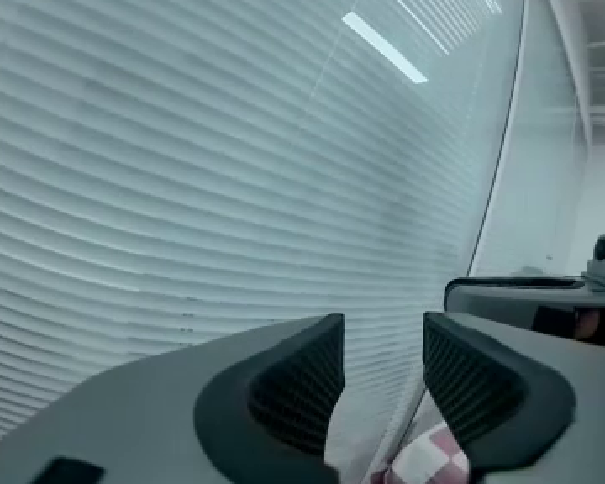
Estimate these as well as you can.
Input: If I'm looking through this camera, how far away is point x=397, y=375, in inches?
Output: 23.0in
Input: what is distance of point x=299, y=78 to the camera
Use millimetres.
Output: 276mm
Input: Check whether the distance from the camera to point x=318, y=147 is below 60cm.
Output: yes
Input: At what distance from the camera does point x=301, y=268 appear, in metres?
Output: 0.365m
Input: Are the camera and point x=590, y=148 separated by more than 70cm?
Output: yes
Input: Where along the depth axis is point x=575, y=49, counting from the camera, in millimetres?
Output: 676mm
